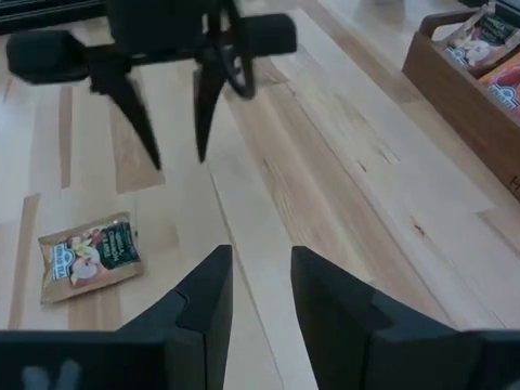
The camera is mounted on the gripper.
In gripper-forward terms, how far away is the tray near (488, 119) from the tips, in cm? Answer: 22
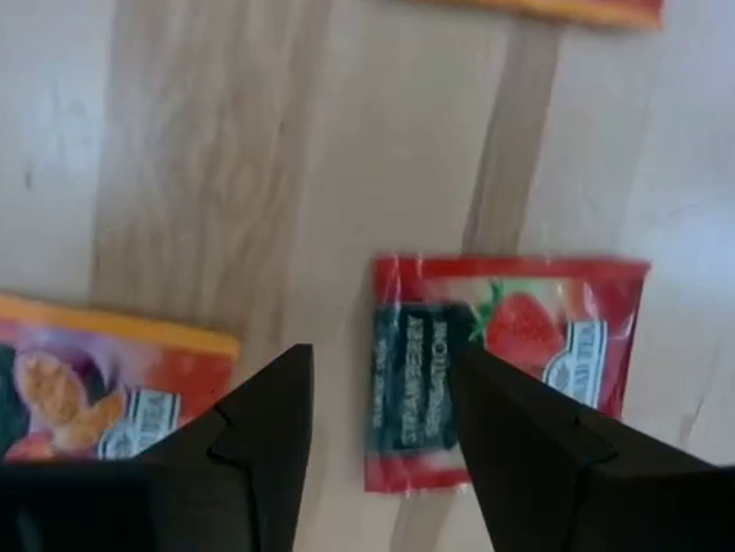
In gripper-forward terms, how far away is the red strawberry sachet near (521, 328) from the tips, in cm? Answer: 3
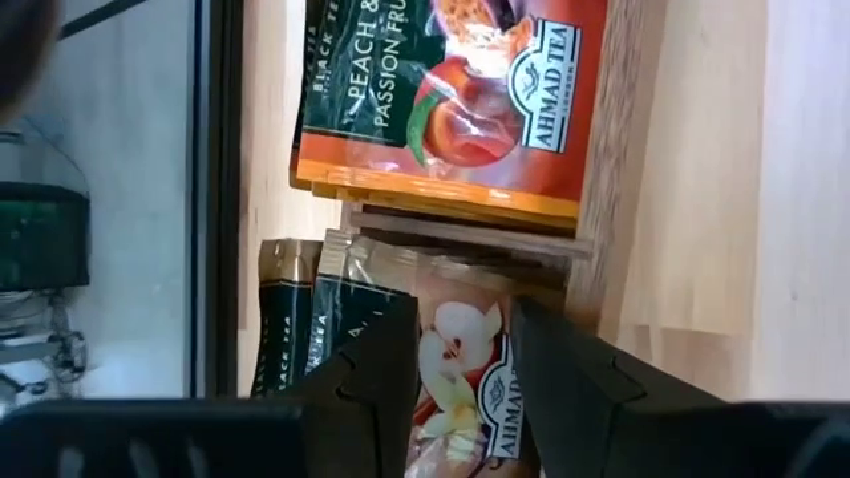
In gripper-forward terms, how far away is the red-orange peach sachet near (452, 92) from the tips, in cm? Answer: 1
